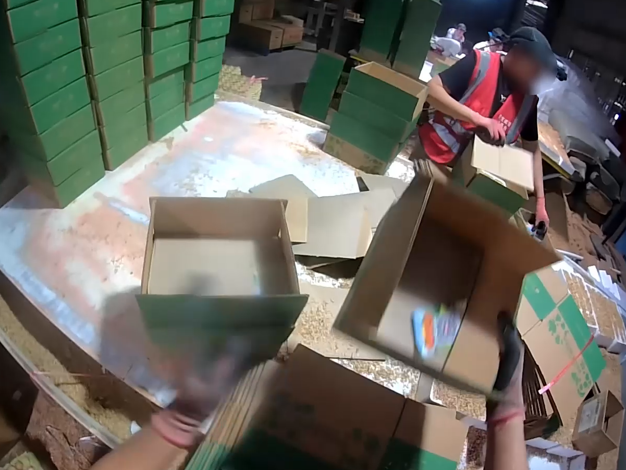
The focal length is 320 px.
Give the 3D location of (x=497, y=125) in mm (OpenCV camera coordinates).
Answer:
(669, -379, 950)

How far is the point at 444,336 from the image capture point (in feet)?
1.266

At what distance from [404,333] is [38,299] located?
0.773 m

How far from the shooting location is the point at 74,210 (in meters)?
0.745

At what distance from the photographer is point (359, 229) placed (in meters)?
0.825

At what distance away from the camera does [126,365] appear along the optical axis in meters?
0.523

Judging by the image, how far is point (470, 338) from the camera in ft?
1.235

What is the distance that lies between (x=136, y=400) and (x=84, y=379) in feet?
0.479

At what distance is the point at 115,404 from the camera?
0.569 meters

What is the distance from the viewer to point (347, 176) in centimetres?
114.7

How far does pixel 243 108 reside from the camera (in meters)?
1.324

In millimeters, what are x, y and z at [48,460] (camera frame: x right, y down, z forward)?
(-1037, 957, 718)

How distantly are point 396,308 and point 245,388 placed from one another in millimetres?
321

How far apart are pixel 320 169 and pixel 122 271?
748 millimetres

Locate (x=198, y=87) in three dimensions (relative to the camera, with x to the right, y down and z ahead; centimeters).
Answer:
(-42.0, -57.9, 109.1)

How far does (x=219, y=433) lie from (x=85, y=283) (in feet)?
1.547

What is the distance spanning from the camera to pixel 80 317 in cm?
55.4

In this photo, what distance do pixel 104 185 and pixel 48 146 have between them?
10.15 inches
